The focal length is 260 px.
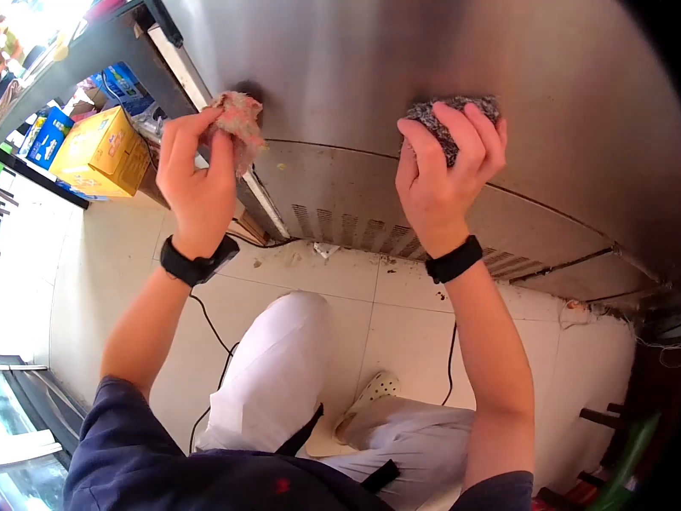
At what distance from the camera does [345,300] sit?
75.7 cm

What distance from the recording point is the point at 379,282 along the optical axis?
2.490 feet

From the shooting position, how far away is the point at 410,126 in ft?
0.603

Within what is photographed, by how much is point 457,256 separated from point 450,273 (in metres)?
0.020

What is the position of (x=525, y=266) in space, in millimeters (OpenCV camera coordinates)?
(446, 27, 513)

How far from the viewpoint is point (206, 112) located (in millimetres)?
178

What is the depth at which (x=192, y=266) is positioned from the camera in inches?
9.08

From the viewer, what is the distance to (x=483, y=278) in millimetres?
254

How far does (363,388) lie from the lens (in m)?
0.688

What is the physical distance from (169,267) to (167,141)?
0.414 ft

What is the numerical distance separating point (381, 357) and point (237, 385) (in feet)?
1.472

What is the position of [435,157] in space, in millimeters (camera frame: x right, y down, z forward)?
(73, -72, 177)

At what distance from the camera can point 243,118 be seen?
0.195 meters

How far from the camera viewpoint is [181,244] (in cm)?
22.8

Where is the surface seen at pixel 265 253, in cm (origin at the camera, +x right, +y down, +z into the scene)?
(-23.1, -0.6, 78.2)
